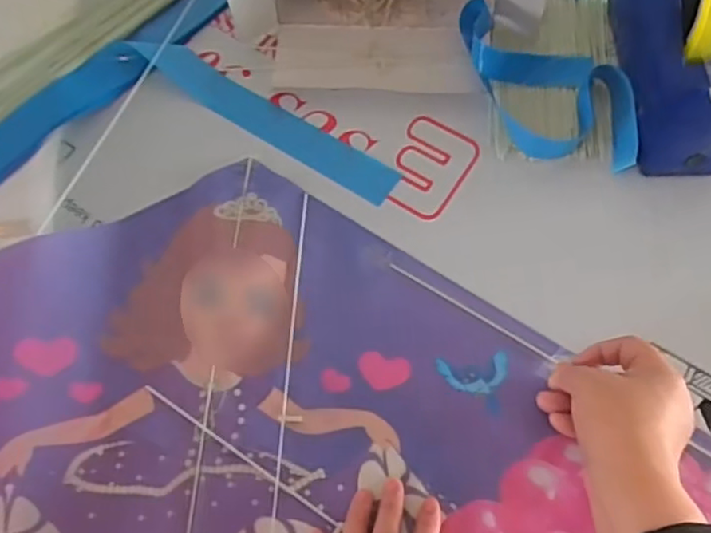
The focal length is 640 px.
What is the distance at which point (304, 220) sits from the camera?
21.33 inches

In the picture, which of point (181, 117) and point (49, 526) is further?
point (181, 117)

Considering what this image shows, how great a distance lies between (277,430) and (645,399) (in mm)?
251

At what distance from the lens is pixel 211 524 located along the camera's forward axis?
44.2 centimetres

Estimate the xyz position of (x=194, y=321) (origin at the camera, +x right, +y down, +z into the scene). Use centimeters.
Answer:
(-13.0, 4.5, 51.1)

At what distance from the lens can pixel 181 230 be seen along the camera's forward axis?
1.780ft

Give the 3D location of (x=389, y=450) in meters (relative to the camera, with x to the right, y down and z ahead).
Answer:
(0.025, 0.133, 0.458)

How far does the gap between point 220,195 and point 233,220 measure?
0.098 ft

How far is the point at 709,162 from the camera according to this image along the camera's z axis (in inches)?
20.16

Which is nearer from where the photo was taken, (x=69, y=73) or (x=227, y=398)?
(x=227, y=398)

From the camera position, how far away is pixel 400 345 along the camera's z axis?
492 millimetres

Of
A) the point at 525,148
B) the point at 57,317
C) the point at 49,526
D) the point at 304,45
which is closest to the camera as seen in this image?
the point at 49,526

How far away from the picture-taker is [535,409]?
461 millimetres

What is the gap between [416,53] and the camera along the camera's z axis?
604mm

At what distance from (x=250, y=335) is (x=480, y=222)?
214 millimetres

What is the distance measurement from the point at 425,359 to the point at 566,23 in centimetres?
35.7

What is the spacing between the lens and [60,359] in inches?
19.44

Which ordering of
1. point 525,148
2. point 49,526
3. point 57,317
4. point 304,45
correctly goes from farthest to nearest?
point 304,45 > point 525,148 > point 57,317 > point 49,526

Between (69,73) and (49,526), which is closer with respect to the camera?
(49,526)

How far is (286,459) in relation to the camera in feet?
1.512

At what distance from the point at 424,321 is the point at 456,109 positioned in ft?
0.672

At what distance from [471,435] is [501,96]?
0.306 meters

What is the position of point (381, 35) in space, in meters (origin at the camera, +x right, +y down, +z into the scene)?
(0.025, -0.225, 0.619)
